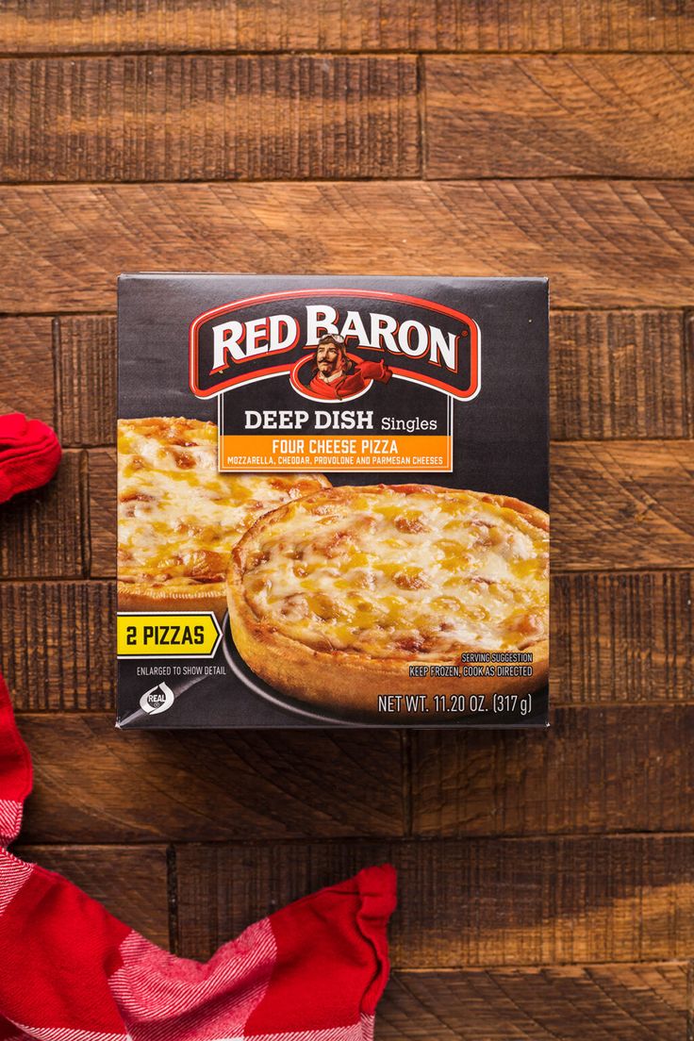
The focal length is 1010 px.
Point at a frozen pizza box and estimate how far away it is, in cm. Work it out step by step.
Location: (333, 501)
Opposite edges: (330, 276), (336, 726)
Span in the image = √((336 - 330)² + (726 - 276)²) = 450 px
Physical span ≈ 15.2 cm
Depth = focal length · physical span / span in the image = 1010 · 15.2 / 450 = 34.1 cm
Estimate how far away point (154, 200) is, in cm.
38.7
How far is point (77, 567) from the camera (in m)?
0.39
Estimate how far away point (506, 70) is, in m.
0.39
